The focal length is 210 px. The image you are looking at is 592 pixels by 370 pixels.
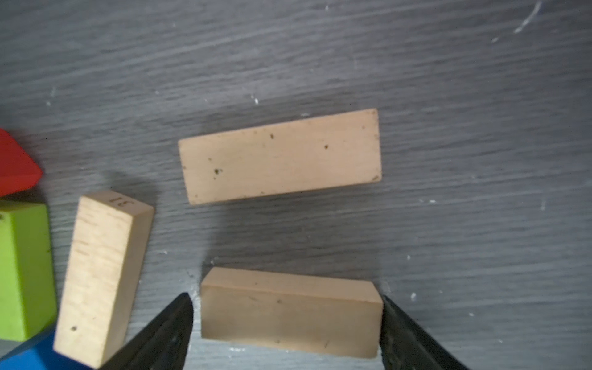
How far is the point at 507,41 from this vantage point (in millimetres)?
75

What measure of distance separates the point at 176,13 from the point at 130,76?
0.031 metres

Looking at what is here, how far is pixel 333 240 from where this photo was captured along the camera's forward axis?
0.091m

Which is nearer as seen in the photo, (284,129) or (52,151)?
(284,129)

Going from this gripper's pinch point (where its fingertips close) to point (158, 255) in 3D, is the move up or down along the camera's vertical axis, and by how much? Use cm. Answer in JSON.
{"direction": "up", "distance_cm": 1.9}

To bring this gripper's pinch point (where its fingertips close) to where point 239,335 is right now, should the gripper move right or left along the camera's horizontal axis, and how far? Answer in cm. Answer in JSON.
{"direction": "left", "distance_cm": 1.8}

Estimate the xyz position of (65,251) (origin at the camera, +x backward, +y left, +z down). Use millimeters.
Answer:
(-105, 112, 31)

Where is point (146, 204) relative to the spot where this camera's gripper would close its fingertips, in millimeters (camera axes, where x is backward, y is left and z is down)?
(-3, 64, -42)

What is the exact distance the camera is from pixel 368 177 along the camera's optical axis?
0.073 meters

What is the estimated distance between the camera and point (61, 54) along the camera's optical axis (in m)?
0.090

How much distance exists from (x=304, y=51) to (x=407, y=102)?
4.4 centimetres

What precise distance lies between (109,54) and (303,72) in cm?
8.3

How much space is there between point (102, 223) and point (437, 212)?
138 millimetres

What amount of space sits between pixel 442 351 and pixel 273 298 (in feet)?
0.184

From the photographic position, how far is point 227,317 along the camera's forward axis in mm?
84

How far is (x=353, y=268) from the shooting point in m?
0.092

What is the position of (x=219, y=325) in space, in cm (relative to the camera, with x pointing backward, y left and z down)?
(-8.5, 2.7, 5.4)

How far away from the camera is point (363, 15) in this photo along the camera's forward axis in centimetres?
7.8

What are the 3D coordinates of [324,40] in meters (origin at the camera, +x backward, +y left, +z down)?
(-0.080, -0.015, -0.052)

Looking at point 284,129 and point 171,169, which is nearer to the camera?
point 284,129

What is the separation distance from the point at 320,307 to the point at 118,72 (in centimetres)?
12.4

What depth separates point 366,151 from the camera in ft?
0.236

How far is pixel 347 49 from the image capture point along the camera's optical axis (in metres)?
0.080

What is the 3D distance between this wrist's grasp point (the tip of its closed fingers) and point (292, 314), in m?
0.013
